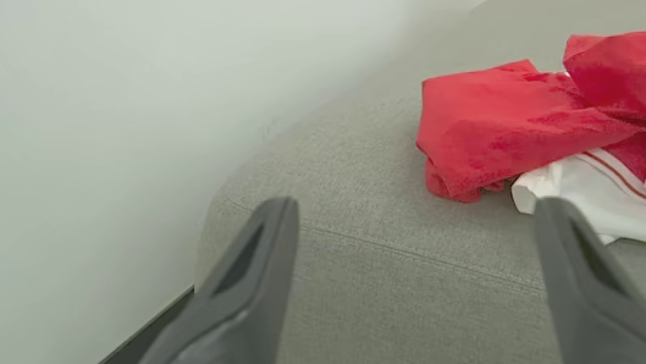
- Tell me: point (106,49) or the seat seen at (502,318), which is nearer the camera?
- the seat seen at (502,318)
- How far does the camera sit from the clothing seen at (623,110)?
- 418 mm
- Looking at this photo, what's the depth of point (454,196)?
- 468 mm
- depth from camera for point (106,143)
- 792 mm
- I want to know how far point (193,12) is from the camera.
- 852 mm
